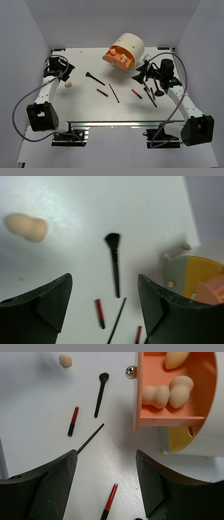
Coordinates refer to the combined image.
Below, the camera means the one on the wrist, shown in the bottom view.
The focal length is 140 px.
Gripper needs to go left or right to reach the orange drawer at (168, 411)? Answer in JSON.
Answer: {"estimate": "right"}
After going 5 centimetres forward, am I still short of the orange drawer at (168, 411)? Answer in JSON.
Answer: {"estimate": true}
